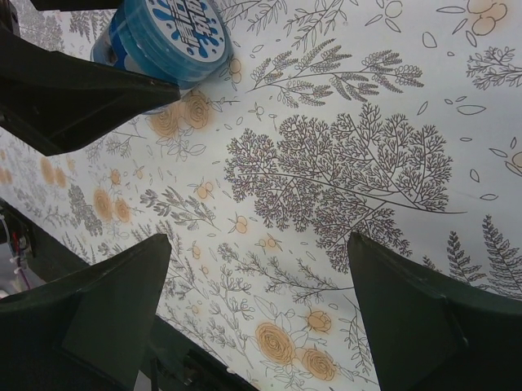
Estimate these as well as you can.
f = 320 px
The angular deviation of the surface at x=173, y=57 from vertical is 36°.
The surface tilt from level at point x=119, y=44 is 6°.
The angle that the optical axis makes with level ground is 51°.
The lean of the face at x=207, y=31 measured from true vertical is 2°.
